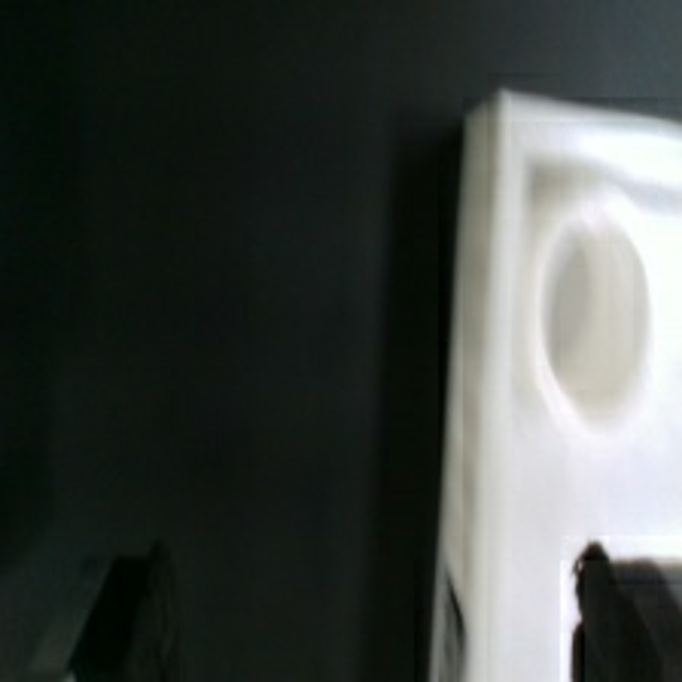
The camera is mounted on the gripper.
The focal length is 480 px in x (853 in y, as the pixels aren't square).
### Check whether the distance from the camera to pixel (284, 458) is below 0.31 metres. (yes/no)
yes

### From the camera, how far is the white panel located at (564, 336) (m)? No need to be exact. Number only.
0.14

